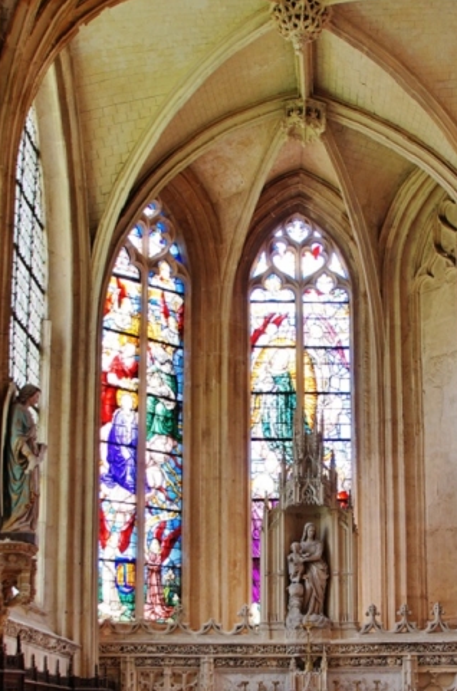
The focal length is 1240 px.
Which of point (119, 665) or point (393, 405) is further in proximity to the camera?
point (393, 405)

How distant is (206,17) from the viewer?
1796 centimetres

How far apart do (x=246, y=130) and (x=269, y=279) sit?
9.33 feet

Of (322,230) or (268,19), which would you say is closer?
(268,19)

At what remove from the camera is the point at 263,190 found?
2289 centimetres

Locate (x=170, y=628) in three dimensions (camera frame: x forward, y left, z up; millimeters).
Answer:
(17097, 824, -3939)

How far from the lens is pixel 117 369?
20682 mm

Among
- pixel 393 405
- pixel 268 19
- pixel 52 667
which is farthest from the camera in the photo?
pixel 393 405

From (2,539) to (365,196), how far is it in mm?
12179

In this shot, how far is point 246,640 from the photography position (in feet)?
55.2

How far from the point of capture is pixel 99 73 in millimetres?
18037

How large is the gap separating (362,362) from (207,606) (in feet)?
16.8

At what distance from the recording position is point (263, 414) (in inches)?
869

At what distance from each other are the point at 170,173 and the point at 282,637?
7.48 m

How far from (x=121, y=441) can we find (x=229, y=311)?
3.27 m

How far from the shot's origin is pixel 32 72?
45.4ft

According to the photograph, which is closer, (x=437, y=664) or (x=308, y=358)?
(x=437, y=664)

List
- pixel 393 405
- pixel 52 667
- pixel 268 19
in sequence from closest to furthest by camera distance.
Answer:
1. pixel 52 667
2. pixel 268 19
3. pixel 393 405

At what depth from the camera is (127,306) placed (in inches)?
832

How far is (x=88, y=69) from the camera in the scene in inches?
706

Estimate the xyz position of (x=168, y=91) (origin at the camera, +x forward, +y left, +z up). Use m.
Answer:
(18.44, 0.82, 3.58)

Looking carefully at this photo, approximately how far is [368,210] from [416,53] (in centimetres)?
432

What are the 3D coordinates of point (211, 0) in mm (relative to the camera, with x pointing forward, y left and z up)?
(17768, 195, 4655)
